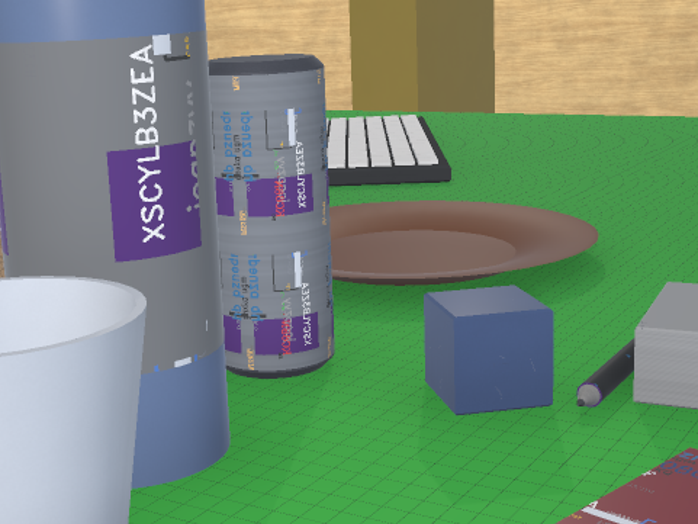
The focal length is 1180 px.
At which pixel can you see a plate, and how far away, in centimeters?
(447, 240), 73.9 centimeters

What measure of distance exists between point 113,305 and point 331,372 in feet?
0.608

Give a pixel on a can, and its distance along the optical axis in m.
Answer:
(273, 212), 0.483 m

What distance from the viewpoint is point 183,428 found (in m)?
0.400

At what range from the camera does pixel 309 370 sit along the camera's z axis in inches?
19.96

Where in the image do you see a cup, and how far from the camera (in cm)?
(3, 433), 28.2 cm

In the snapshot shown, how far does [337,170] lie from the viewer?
96.7 cm

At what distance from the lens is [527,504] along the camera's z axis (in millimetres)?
379

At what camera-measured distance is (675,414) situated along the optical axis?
45.2cm

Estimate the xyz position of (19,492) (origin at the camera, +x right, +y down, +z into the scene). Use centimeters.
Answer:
(-8.2, 5.8, 28.9)

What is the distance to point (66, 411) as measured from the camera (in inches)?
11.34

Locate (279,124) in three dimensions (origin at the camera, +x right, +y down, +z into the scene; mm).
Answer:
(-28, -56, 475)

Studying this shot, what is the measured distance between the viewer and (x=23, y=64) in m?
0.365

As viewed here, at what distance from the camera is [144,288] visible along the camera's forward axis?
1.254 feet
